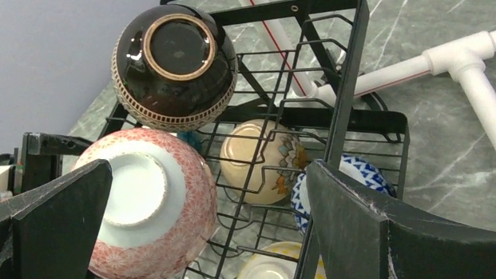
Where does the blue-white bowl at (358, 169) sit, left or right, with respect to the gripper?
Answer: Right
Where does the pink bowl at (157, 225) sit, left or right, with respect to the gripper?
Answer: Left
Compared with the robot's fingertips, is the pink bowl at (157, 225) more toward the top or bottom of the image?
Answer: Bottom
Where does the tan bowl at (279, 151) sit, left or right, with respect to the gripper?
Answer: Right
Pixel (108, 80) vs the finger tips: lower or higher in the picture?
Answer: Higher
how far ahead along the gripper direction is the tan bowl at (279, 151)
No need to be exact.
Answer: About 6 in
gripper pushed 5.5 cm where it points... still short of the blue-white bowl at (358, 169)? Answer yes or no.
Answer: Yes
